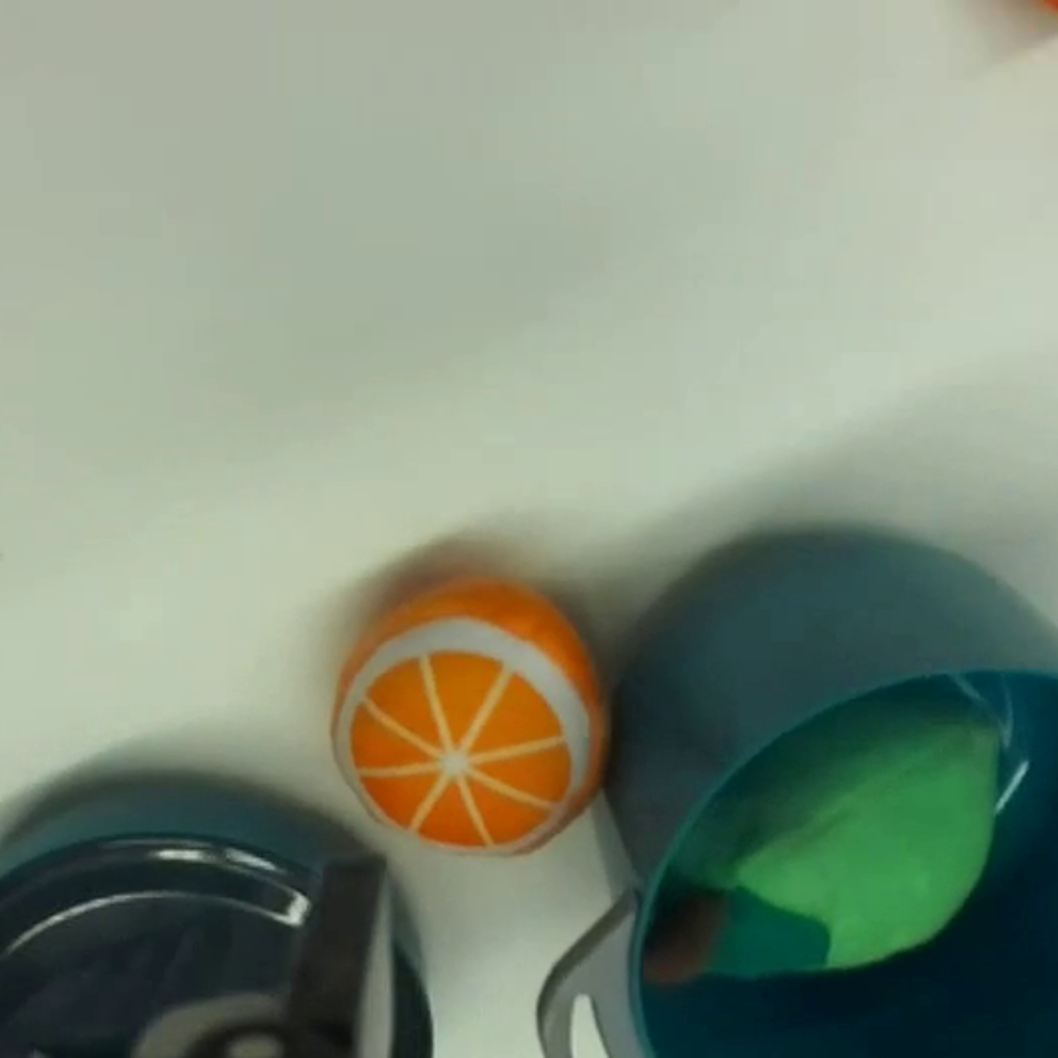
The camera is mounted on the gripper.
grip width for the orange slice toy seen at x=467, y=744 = 0.054 meters
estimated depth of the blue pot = 0.279 meters
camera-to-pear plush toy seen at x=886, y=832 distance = 0.280 meters
